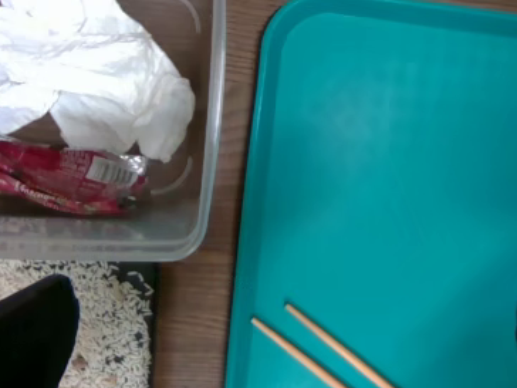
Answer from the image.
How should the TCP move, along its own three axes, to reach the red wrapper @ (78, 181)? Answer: Left by 14.8 cm; down by 9.0 cm; forward by 19.3 cm.
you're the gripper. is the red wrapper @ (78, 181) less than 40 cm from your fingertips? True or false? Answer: True.
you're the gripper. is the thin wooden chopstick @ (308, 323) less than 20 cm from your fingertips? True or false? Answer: False.
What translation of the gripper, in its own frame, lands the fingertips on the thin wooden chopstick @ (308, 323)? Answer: Right by 0.7 cm; down by 20.4 cm; forward by 17.8 cm.
